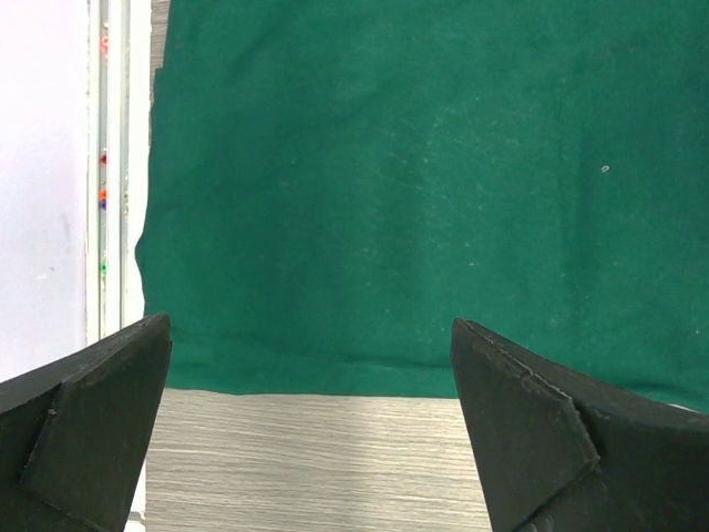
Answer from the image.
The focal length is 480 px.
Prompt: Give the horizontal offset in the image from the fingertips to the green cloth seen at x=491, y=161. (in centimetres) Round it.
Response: Estimate: 12 centimetres right.

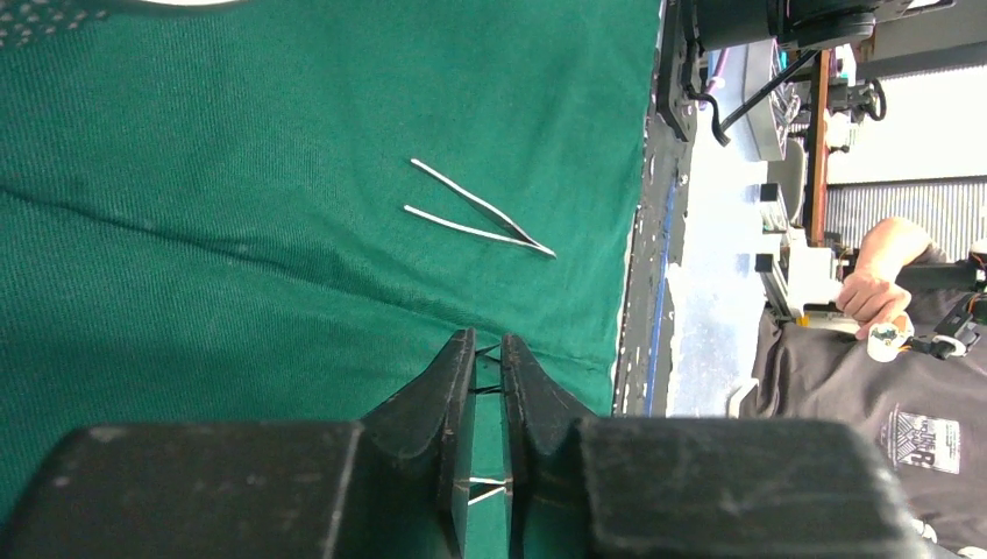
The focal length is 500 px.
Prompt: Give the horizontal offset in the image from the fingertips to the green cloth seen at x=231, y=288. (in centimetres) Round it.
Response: Estimate: 6 centimetres left.

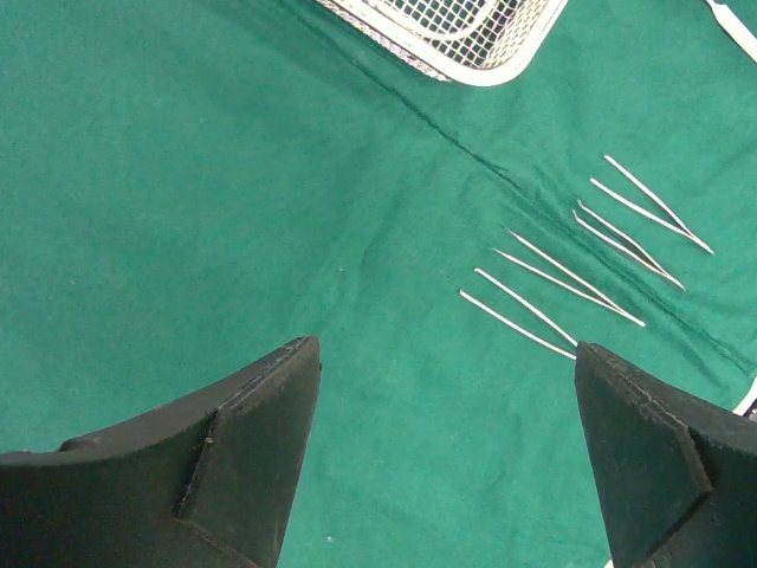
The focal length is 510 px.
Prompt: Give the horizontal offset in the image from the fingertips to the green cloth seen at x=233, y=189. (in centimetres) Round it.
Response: Estimate: 11 centimetres left.

